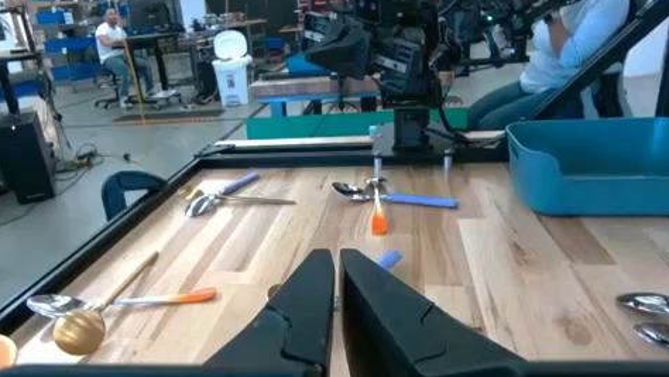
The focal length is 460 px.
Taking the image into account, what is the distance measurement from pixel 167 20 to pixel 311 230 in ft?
16.637

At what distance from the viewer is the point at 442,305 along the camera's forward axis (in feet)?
1.320

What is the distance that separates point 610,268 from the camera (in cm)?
44.1

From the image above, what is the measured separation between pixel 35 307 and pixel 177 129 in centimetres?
463.8

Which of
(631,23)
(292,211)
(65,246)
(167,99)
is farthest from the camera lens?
(167,99)

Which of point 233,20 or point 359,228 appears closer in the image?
point 359,228

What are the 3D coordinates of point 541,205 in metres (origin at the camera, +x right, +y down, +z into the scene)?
(0.236, 0.020, 0.545)

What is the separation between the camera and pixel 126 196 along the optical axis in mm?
675

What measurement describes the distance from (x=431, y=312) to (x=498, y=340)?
0.319m

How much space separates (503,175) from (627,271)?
262 mm

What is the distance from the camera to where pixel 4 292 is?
203.5 centimetres

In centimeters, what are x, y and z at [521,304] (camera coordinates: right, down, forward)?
(15.6, 9.8, 39.7)

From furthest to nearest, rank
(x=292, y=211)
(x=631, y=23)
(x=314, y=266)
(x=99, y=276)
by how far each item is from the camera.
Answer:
(x=631, y=23), (x=292, y=211), (x=99, y=276), (x=314, y=266)

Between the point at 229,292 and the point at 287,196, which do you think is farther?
the point at 287,196

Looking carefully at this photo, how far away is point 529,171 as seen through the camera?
0.543m

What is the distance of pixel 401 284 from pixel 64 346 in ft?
1.220

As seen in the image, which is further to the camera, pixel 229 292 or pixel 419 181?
pixel 419 181

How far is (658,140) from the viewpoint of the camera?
610mm

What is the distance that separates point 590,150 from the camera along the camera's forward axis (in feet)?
2.066

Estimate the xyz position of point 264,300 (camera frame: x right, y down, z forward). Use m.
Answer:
(-0.066, 0.104, 0.421)

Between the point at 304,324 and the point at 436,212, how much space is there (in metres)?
0.528

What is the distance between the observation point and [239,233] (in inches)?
21.90

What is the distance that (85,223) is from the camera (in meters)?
2.750
